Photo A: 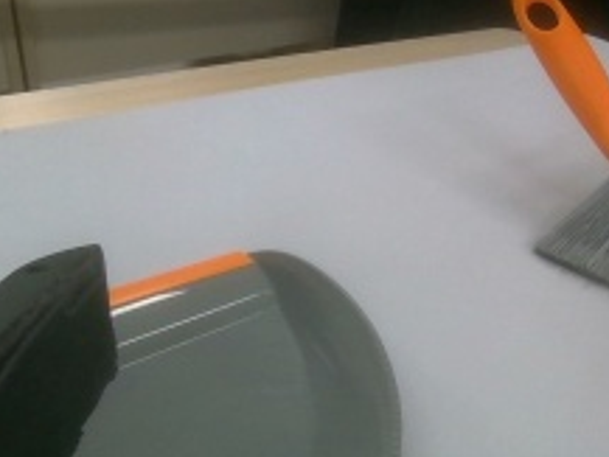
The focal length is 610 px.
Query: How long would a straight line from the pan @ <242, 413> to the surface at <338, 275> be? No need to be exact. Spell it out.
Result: eighty-six millimetres
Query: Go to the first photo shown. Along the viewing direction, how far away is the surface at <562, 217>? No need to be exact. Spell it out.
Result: three hundred twenty-nine millimetres
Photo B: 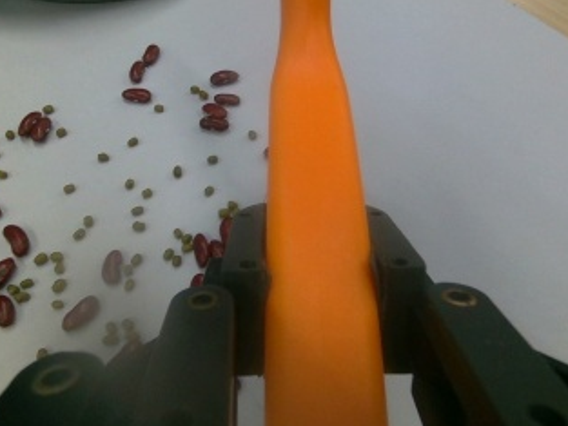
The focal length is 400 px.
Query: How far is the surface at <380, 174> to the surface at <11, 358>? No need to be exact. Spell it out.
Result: one hundred seventy-nine millimetres
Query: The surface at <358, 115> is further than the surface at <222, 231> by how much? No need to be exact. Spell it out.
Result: forty-one millimetres
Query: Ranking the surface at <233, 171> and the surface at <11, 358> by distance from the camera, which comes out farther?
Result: the surface at <233, 171>
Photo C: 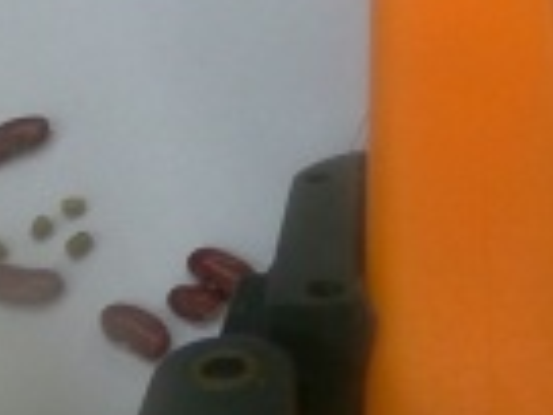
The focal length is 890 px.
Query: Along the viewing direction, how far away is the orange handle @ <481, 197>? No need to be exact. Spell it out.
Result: eighty-one millimetres
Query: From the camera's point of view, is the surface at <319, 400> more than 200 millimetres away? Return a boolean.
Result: false
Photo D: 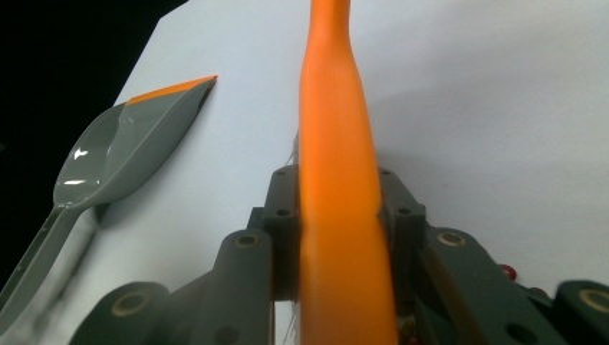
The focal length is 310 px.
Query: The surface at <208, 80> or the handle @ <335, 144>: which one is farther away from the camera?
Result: the surface at <208, 80>
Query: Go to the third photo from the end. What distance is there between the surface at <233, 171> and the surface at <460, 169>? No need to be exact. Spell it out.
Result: one hundred sixteen millimetres
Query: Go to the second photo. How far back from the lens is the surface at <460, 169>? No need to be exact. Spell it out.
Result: two hundred four millimetres
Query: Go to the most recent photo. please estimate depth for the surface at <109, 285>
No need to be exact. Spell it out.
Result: two hundred thirty-three millimetres
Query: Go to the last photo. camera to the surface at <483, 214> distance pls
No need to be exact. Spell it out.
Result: one hundred eight millimetres
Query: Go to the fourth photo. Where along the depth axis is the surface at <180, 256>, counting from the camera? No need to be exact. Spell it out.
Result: one hundred ninety-eight millimetres
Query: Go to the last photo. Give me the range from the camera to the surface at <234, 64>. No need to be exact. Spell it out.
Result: two hundred seventy millimetres
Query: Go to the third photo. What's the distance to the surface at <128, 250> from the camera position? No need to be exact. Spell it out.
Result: one hundred ninety-two millimetres
